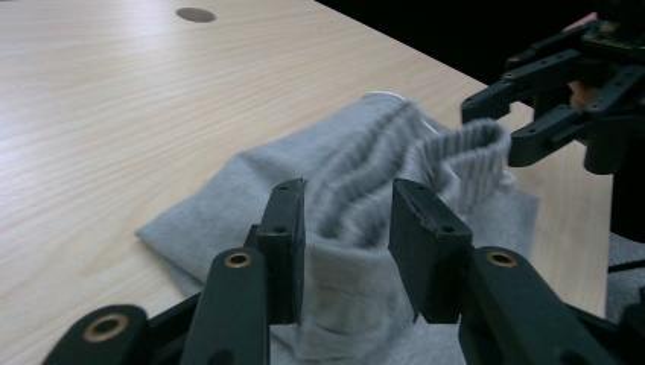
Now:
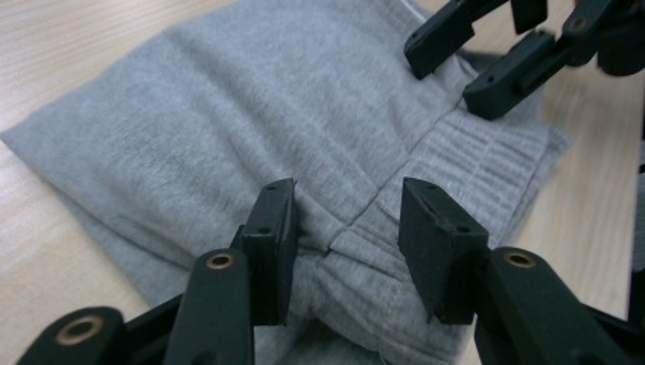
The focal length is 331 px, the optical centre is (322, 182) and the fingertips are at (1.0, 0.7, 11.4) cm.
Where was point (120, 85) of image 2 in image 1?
[225, 187]
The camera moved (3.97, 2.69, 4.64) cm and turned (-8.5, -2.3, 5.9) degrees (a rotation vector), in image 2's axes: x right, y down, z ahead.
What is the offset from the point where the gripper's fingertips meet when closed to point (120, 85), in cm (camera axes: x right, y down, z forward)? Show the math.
In image 1: (225, 187)
Lens distortion: small
With the camera's turn undone = (225, 187) rotated by (8.5, 2.3, -5.9) degrees = (237, 147)
Disparity in x = 237 - 120 = 117 px
Pixels from centre = 237 - 322 = -85 px
Depth = (focal length × move right - pixels from centre × move ahead) / disparity = (331 × 3.97 - (-85) × 4.64) / 117 = (1314.07 - (-394.4)) / 117 = 1708.47 / 117 = 14.6 cm
Right of the camera = (x - centre x) × depth / focal length = (120 - 322) × 14.6 / 331 = -8.9 cm
Down from the camera = (y - centre y) × depth / focal length = (85 - 182) × 14.6 / 331 = -4.3 cm
From the fingertips = (right, down, depth) - fingertips = (-8.9, -4.3, 14.6) - (1.0, 0.7, 11.4) = (-9.9, -5.0, 3.2) cm
If I closed now, would that point be between the fingertips? no
